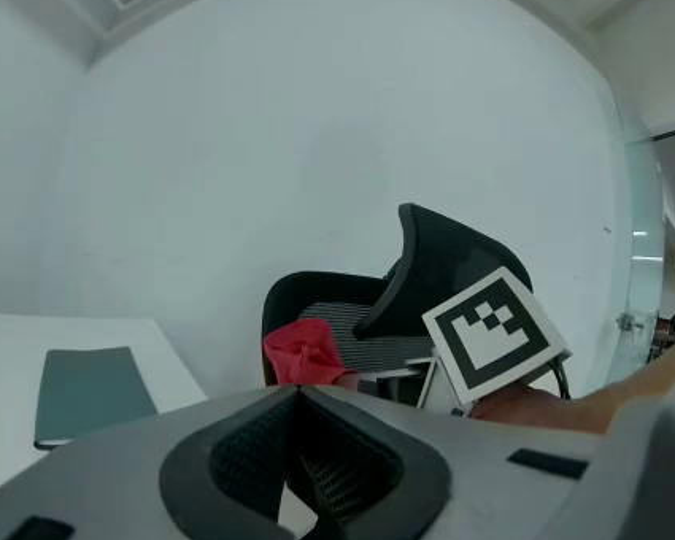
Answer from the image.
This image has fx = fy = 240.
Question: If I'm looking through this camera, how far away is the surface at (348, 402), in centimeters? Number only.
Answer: 9.1

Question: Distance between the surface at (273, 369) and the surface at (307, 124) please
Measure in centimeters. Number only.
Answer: 62.6

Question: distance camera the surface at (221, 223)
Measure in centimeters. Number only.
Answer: 57.2

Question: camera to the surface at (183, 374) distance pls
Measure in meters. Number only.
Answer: 0.342

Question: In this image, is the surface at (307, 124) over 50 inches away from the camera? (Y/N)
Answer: N.

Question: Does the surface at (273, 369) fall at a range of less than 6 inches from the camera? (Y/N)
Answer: N.

